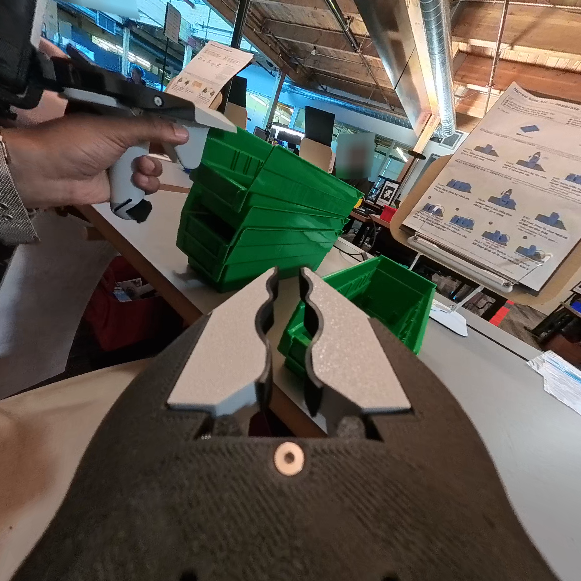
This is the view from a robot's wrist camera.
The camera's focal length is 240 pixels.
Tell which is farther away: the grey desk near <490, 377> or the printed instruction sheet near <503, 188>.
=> printed instruction sheet
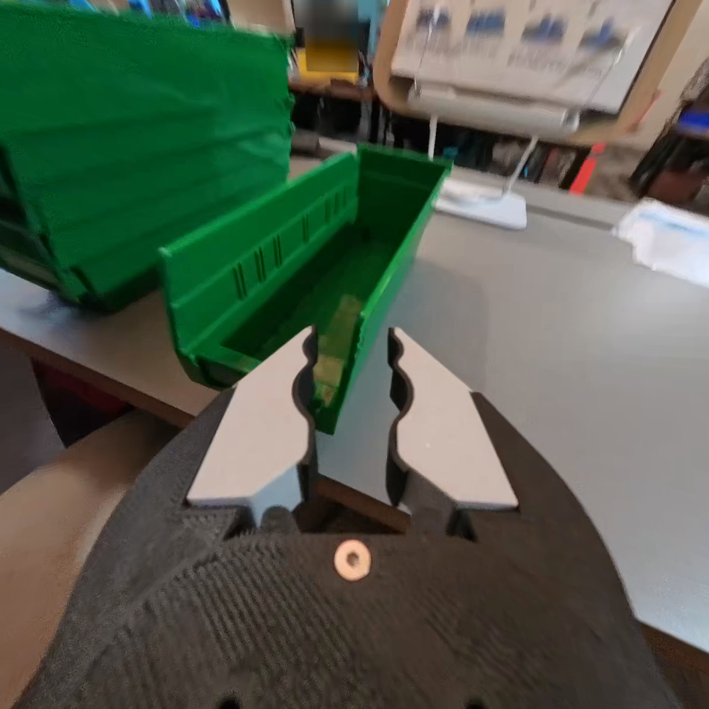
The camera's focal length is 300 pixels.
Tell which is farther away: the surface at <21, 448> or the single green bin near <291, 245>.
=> surface at <21, 448>
